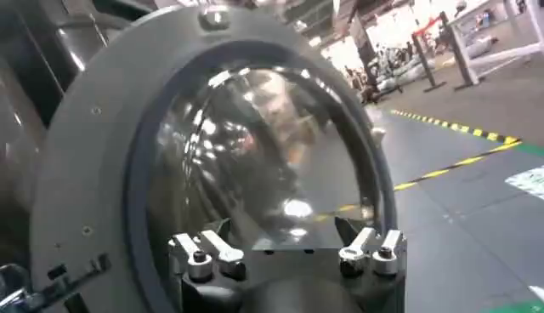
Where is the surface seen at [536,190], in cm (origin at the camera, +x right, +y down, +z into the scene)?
(102.7, 13.2, 107.4)

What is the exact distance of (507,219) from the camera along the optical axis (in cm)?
99.8

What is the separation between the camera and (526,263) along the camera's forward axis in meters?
0.80

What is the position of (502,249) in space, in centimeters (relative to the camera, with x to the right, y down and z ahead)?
(73.6, 29.3, 88.0)

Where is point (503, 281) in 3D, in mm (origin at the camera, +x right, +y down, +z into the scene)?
(647, 346, 772)

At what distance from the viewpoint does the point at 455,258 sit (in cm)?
93.3

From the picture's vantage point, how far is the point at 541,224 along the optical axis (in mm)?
913

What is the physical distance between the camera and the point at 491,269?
83.2 cm

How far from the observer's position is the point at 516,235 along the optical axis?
2.997 ft

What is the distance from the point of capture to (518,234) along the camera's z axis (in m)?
0.91

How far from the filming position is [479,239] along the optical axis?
0.97m

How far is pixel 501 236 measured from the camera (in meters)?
0.94
